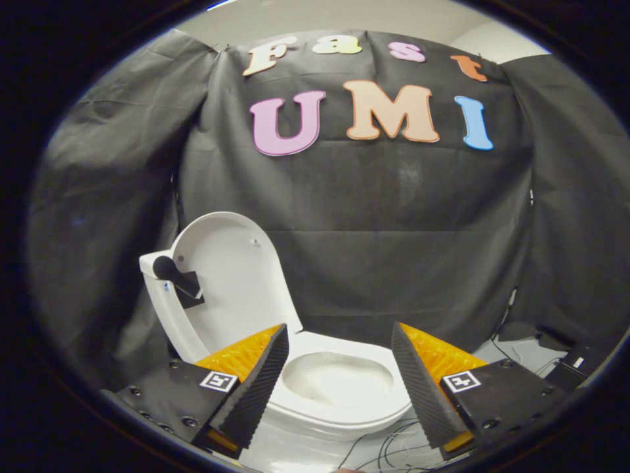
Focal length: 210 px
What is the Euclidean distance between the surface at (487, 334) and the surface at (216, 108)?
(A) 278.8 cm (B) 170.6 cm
B
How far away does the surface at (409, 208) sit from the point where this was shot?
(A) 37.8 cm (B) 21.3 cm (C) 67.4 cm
C
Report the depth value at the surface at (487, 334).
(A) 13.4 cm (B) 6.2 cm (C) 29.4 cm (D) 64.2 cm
D
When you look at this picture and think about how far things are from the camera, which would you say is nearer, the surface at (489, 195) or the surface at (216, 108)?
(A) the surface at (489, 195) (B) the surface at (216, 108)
A
